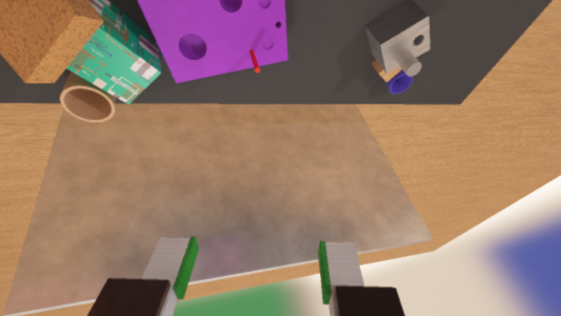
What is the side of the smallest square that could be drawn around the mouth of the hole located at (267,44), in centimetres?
1.7
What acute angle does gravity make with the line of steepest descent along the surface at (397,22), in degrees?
0
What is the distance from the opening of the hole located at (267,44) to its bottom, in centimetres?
0.3
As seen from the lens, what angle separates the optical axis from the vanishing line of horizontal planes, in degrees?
38
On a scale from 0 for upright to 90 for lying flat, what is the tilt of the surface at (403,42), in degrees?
90
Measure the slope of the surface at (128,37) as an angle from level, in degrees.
90
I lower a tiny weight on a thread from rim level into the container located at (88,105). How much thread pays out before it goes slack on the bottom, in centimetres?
6.5
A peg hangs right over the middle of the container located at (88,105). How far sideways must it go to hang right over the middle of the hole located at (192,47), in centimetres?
18.8
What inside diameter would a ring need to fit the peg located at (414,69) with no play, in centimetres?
2.6
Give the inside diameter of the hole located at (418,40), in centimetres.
1.9
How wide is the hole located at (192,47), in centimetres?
3.9
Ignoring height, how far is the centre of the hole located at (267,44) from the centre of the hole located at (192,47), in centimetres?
11.1
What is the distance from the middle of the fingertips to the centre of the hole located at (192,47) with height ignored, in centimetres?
10.6
